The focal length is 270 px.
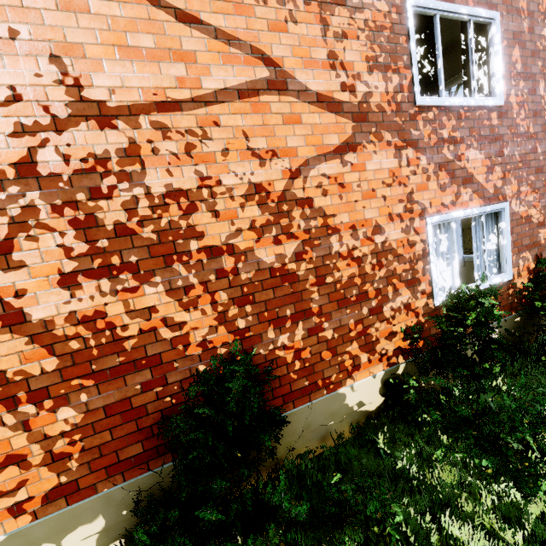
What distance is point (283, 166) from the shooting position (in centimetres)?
326

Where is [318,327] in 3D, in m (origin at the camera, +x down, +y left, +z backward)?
(0.71, -0.60, -3.60)

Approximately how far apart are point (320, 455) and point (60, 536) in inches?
115

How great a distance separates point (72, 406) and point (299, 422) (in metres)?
2.56

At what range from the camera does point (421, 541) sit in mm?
2561

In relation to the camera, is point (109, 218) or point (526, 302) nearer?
point (109, 218)

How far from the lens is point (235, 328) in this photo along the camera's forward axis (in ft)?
10.5

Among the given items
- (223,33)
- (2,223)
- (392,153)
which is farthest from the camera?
(392,153)

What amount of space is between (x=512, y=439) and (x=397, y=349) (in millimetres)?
1390

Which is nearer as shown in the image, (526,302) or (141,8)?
(141,8)

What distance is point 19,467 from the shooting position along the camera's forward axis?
252 centimetres

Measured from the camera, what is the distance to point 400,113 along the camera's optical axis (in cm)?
384

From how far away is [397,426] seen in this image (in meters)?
3.77

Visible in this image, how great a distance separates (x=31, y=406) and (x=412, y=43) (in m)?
6.20

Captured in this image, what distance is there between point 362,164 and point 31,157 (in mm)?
3574

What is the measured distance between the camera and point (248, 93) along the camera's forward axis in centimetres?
305

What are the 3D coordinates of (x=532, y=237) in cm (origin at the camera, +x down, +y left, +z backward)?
(-67, -494, -520)

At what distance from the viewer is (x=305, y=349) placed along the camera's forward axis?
3.55 metres

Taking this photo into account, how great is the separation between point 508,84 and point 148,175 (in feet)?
19.7

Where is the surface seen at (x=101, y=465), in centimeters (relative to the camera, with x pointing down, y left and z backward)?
(195, 175, -277)

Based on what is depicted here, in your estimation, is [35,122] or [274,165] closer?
[35,122]

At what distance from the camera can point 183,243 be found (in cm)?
291

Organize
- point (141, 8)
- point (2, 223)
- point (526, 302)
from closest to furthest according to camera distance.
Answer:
1. point (2, 223)
2. point (141, 8)
3. point (526, 302)
